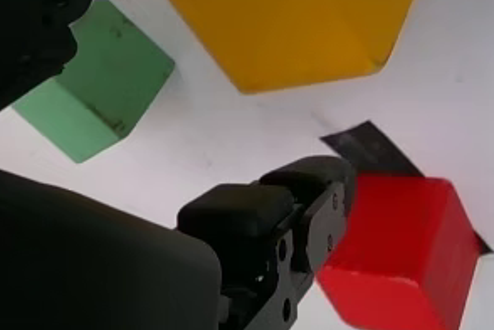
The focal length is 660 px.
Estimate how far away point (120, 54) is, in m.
0.282
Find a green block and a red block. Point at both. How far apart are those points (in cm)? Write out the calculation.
Green block: at (84, 108), depth ≈ 26.6 cm
Red block: at (397, 276), depth ≈ 23.6 cm
Offset in the image plane ≈ 13.0 cm
Depth offset = 26.6 - 23.6 = 3.0 cm
Distance = √(offset in the image plane² + depth offset²) = √(13.0² + 3.0²) = 13.3 cm
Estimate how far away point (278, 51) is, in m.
0.181
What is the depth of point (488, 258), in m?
0.281
